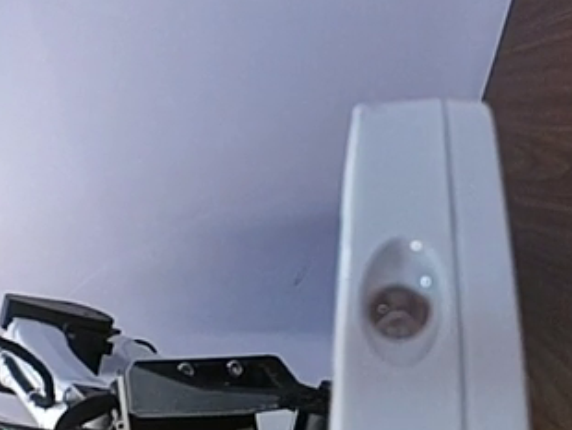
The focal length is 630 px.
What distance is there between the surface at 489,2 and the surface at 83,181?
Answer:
58.2 cm
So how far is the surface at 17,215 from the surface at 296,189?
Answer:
37.0 cm
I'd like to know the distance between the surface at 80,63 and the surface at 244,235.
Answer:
30.1 cm
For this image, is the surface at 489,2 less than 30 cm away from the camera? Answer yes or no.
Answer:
no
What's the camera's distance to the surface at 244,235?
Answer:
80.1 cm
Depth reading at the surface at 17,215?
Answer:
77.7 cm
